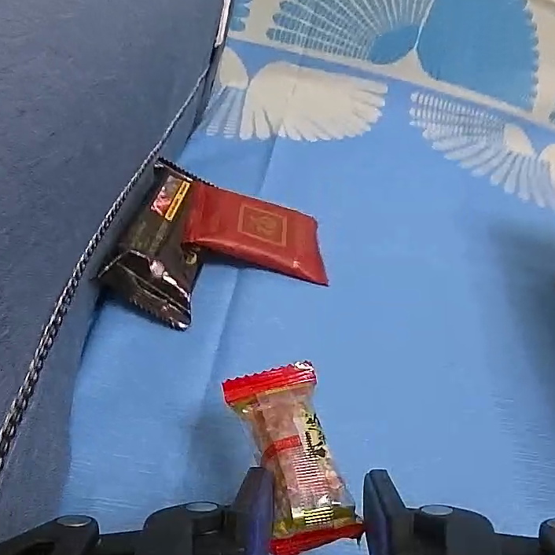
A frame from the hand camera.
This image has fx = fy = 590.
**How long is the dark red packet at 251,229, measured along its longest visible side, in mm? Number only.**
77

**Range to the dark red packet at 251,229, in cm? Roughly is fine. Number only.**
32

